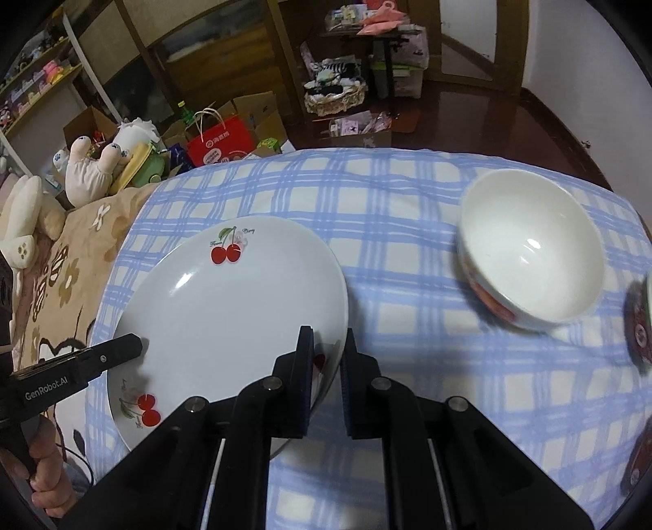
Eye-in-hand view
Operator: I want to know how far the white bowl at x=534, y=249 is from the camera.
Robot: About 16.7 centimetres
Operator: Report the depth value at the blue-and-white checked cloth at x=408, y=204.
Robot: About 22.8 centimetres
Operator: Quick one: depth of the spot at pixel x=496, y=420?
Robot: About 12.0 centimetres
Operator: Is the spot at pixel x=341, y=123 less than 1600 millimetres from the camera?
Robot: Yes
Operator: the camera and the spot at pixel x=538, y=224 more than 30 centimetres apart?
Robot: No
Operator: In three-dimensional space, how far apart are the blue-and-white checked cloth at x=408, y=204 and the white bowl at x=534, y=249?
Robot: About 13.1 centimetres
